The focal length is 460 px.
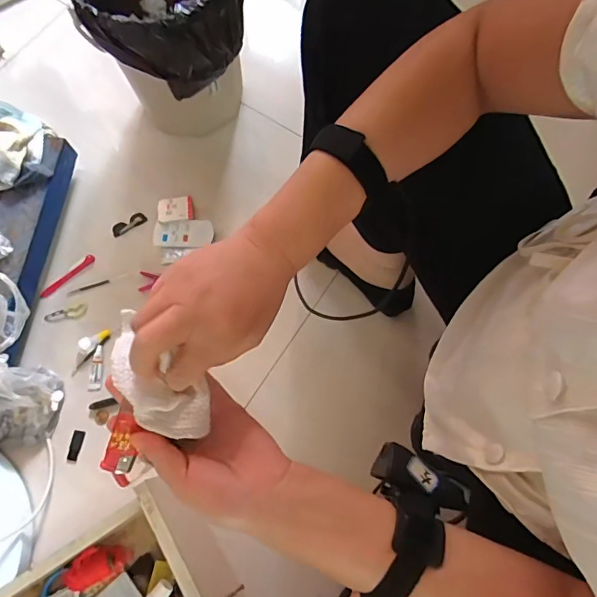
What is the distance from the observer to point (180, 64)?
25.63 inches

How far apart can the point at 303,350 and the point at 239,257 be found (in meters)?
0.491

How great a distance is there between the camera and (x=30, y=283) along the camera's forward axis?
2.366 ft

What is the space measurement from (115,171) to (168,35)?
30.0cm

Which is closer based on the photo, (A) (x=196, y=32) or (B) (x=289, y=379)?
(A) (x=196, y=32)

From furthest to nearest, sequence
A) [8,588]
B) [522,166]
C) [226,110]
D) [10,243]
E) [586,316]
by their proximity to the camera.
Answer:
[226,110] → [10,243] → [8,588] → [522,166] → [586,316]

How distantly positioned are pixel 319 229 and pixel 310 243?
0.013 m

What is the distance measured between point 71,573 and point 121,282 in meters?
0.412

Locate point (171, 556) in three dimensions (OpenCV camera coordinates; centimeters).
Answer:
(-14.1, 28.6, 51.1)

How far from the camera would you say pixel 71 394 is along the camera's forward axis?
2.362 feet

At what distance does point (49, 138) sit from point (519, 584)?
35.04 inches

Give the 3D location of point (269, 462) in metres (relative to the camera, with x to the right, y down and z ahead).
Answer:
(-0.021, 0.119, 0.333)

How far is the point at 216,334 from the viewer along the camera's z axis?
1.005ft

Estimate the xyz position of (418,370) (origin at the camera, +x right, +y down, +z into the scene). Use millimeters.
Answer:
(188, 112, 717)

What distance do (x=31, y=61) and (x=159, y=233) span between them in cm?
50.4

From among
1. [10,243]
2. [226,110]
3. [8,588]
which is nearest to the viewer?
[8,588]

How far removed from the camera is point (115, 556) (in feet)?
2.024

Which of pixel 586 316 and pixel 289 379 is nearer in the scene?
pixel 586 316

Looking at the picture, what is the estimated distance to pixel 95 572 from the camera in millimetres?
590

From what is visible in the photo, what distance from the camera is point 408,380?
2.359ft

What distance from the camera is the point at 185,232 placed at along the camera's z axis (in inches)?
30.83

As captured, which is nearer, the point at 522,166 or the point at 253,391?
the point at 522,166

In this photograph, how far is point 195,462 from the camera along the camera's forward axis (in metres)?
0.329
